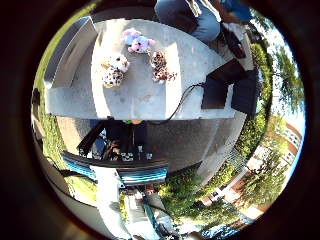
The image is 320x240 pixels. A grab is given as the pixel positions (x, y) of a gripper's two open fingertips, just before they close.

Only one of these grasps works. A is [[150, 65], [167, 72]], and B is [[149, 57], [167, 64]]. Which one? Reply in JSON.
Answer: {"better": "B", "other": "slips"}

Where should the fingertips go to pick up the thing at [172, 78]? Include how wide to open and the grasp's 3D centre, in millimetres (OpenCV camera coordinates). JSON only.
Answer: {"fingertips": [[160, 84], [168, 70]], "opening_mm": 80, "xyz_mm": [-10, -161, 338]}

